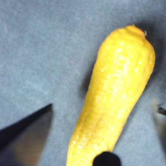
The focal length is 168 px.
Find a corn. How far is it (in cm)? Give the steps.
Pixel: (112, 99)
Edge pixels: (87, 91), (134, 106)
Size in the image = sqrt((134 - 87)^2 + (106 - 91)^2) = 49 px
Real size ≈ 3.5 cm
Depth = focal length * real size / size in the image = 168 * 3.5 / 49 = 12.0 cm
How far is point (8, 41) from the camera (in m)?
0.152
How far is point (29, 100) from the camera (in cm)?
15.8
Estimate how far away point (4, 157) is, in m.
0.074
